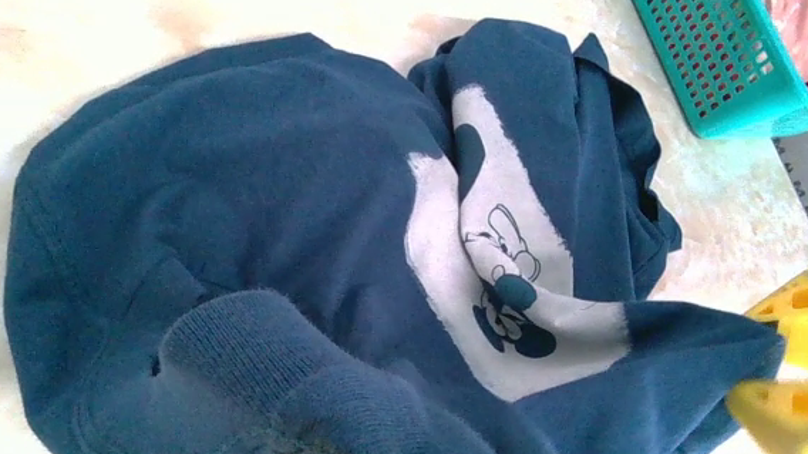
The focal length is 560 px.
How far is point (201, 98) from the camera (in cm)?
27.8
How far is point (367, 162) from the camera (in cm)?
28.7
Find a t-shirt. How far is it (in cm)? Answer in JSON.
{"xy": [234, 191], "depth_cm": 27.1}
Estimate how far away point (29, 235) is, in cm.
23.0
